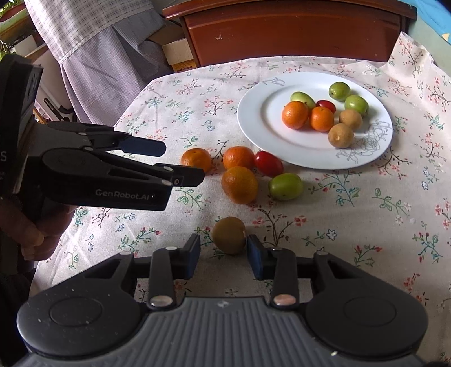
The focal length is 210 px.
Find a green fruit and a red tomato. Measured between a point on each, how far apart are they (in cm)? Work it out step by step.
Green fruit: at (285, 186), depth ~ 17.5 cm
Red tomato: at (268, 163), depth ~ 19.2 cm
Gap in the image plane ~ 2.4 cm
Depth gap = 19.2 - 17.5 = 1.7 cm
Distance = sqrt(gap in the image plane**2 + depth gap**2) = sqrt(2.4**2 + 1.7**2) = 2.9 cm
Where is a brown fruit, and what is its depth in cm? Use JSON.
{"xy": [340, 135], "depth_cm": 18.3}
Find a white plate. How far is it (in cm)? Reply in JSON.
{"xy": [307, 148], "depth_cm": 20.9}
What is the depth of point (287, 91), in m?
0.280
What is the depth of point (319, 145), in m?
0.209
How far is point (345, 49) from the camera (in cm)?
28.5
